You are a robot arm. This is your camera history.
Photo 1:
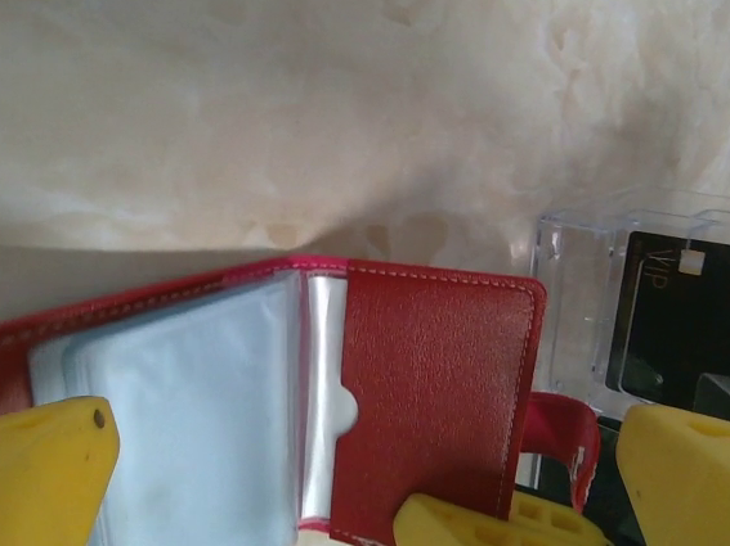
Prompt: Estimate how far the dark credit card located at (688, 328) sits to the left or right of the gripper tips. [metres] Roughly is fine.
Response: right 0.15

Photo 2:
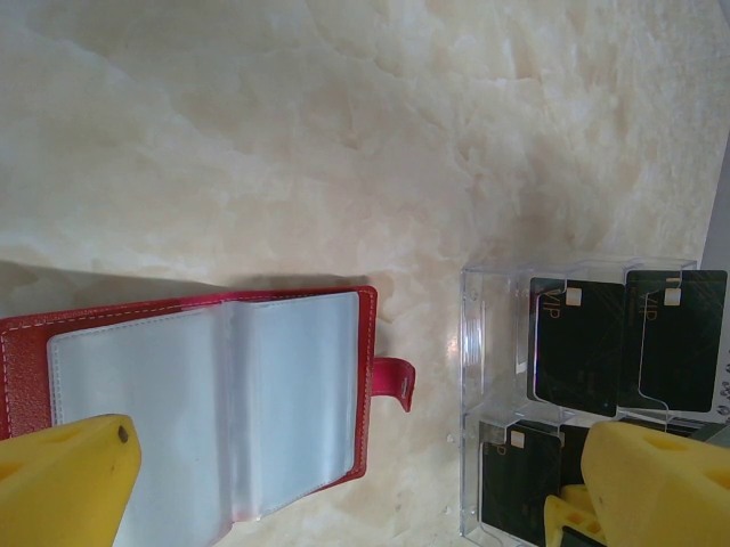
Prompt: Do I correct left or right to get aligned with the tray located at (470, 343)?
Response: right

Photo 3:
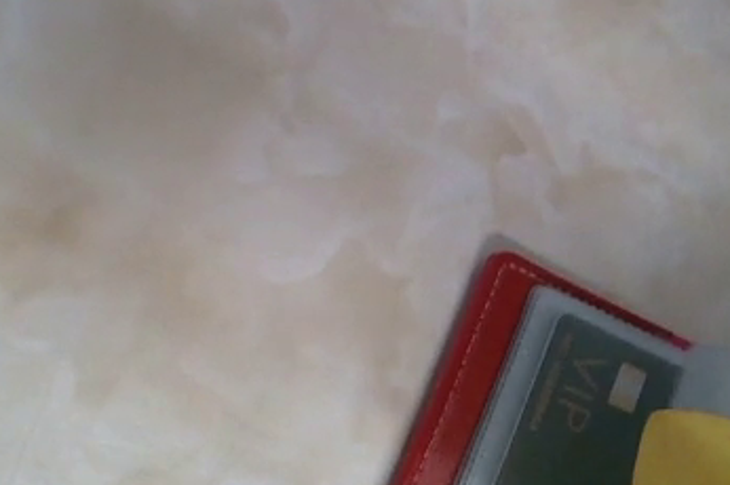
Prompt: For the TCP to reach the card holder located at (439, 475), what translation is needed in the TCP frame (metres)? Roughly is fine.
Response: right 0.04; down 0.09; forward 0.07

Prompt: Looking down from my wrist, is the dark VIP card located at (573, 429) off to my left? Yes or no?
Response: No.

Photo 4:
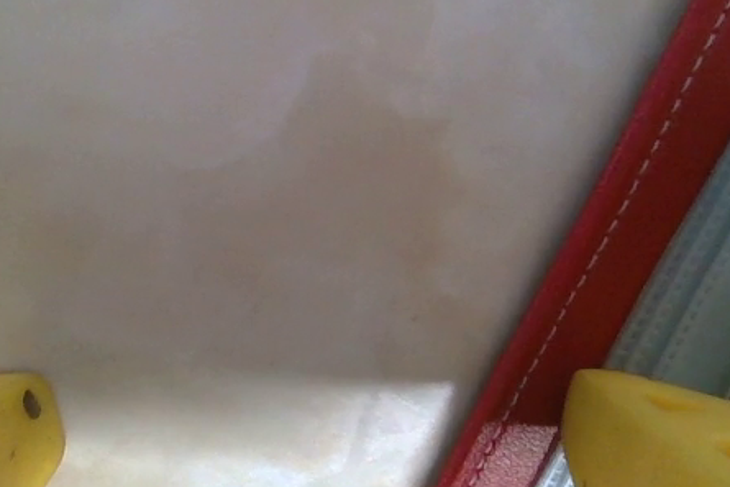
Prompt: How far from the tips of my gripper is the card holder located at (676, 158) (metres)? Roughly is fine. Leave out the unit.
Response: 0.06

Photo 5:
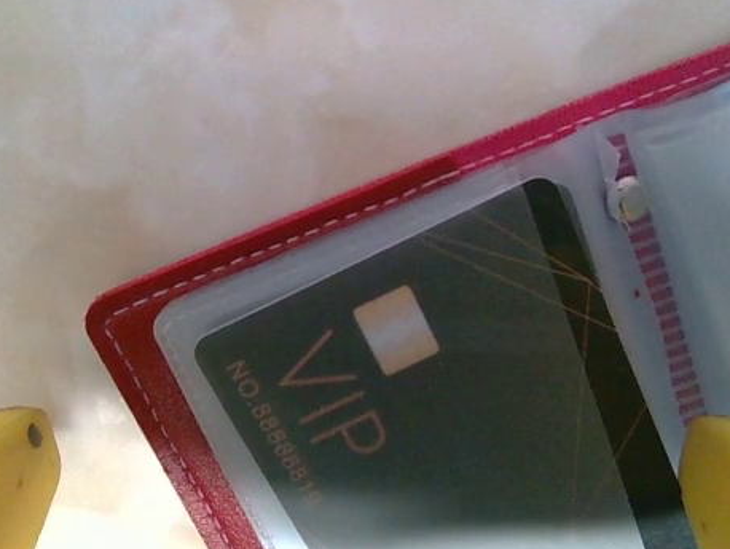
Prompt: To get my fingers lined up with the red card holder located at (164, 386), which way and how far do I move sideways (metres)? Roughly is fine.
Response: left 0.03

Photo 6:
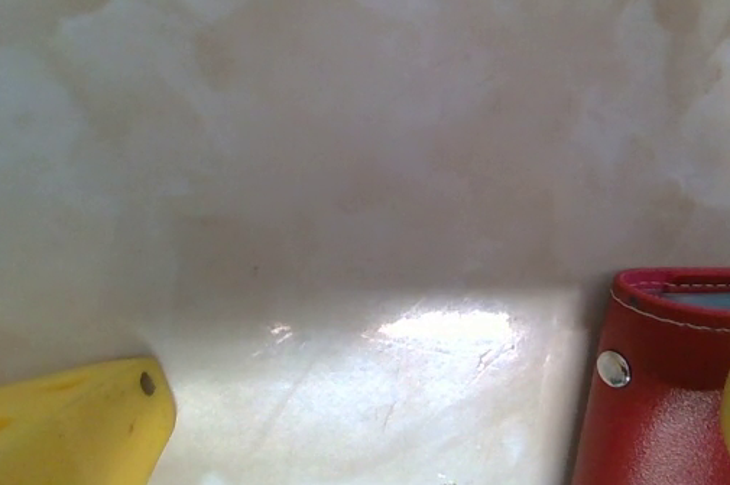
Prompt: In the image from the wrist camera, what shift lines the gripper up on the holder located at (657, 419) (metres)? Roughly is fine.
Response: right 0.04; down 0.01

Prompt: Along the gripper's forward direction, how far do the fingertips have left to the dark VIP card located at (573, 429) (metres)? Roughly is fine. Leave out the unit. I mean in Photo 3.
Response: 0.08

